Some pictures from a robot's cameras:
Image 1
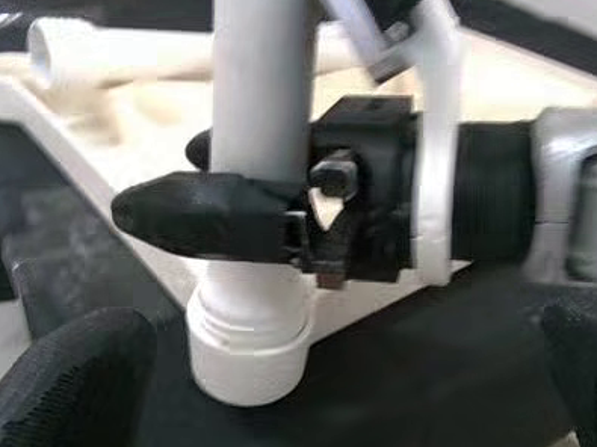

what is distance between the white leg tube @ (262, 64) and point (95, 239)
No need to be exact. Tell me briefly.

Straight line: 20 cm.

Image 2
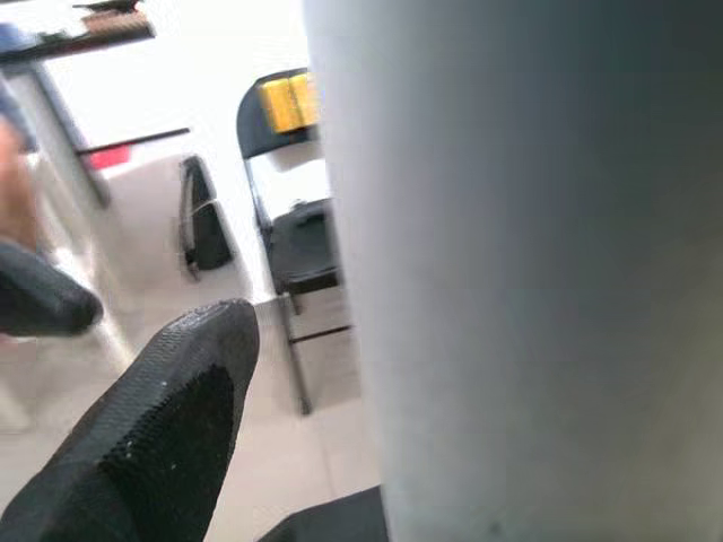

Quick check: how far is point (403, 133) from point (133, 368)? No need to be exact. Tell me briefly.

They're about 5 cm apart.

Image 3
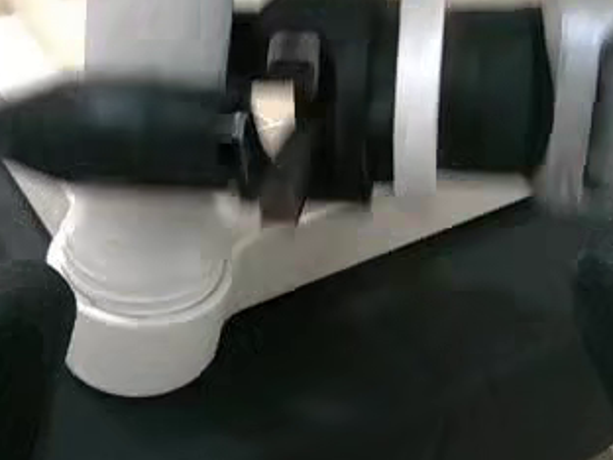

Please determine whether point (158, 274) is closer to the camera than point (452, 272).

yes

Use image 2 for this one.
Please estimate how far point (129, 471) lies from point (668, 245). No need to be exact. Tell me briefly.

Roughly 7 cm.

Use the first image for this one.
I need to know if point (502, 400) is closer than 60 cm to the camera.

yes

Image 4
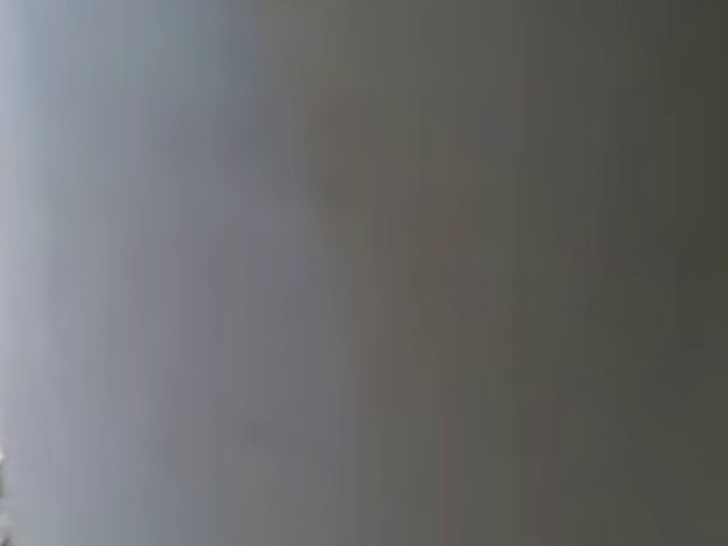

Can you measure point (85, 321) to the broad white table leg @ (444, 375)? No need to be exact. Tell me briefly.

Somewhere around 2 cm.

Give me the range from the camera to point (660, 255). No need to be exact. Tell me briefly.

The camera is 5 cm from point (660, 255).

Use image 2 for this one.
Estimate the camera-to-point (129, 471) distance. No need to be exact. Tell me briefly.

It's 6 cm away.

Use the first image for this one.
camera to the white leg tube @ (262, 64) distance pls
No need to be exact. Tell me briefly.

Roughly 19 cm from the viewpoint.

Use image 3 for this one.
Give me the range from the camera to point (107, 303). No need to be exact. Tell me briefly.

Depth: 22 cm.

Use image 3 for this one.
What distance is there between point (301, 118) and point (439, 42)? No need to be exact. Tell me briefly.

The distance is about 4 cm.

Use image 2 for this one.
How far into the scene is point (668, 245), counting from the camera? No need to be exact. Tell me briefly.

That's 6 cm.

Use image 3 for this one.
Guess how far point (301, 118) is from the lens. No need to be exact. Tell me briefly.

21 cm.

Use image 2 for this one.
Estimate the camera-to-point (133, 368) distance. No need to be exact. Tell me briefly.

That's 7 cm.

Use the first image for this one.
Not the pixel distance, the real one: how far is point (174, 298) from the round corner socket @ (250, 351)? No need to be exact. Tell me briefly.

That's roughly 9 cm.

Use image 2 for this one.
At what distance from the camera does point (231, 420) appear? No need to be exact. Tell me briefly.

Somewhere near 8 cm.

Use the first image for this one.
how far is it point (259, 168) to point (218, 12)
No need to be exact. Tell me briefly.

Roughly 5 cm in a straight line.

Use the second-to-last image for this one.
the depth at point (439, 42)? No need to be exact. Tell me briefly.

19 cm, roughly.

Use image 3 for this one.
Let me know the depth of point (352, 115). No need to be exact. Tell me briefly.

20 cm.

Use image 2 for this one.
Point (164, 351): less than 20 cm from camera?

yes

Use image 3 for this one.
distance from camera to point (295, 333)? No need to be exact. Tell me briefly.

Depth: 28 cm.

